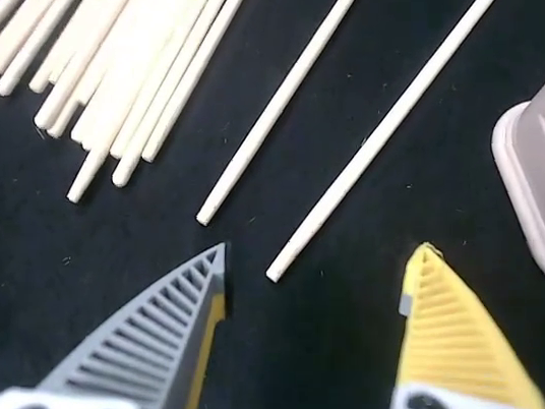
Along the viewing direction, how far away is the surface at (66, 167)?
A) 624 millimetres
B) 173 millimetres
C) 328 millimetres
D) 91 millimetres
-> B
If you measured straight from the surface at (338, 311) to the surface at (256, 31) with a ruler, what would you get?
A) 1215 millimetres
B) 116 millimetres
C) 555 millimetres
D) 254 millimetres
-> B
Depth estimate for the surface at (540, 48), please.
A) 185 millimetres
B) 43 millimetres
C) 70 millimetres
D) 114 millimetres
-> A
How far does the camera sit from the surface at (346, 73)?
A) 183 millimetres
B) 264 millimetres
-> A
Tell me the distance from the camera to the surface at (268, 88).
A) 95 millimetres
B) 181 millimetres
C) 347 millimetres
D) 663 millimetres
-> B
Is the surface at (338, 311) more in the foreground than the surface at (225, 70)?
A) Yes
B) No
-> A
